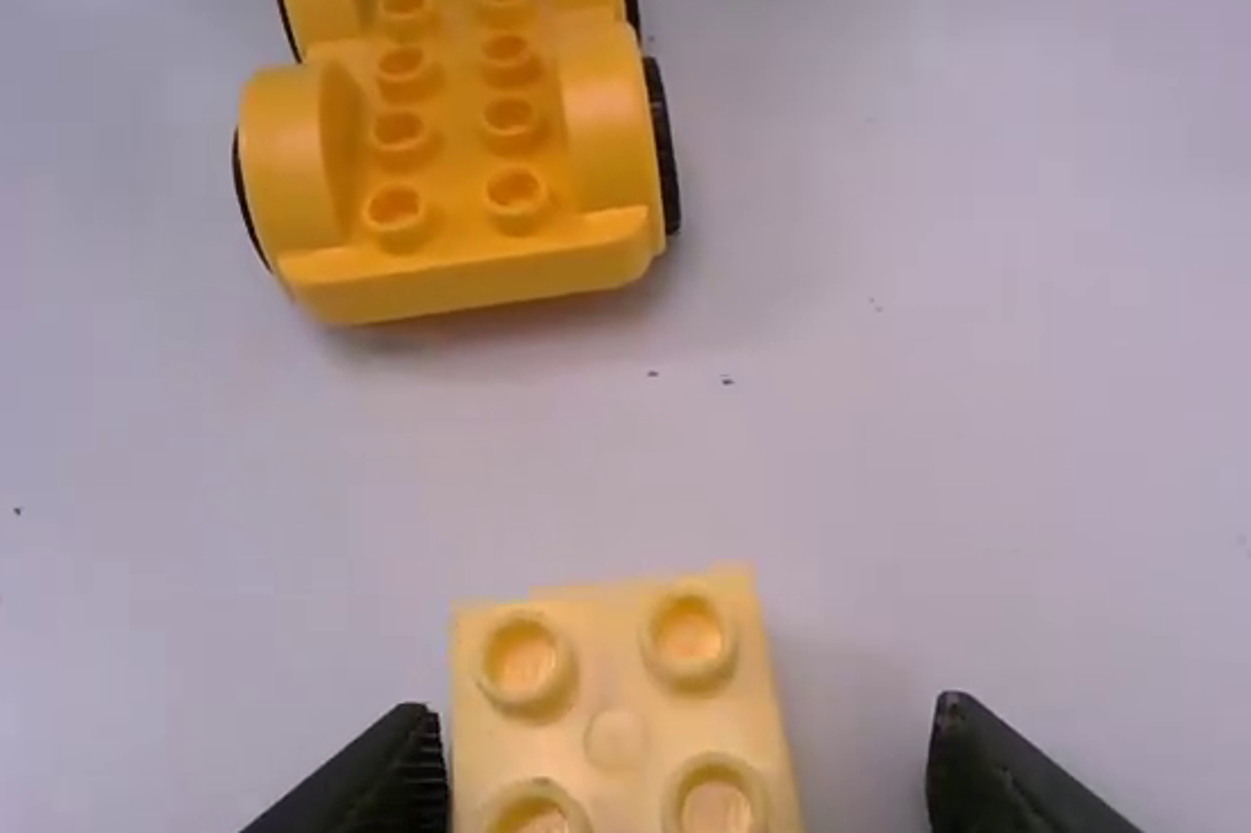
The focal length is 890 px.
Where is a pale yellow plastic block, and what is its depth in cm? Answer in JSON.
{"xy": [625, 809], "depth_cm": 8.0}
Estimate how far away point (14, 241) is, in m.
0.156
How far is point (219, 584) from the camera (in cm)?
11.7
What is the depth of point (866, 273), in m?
0.140
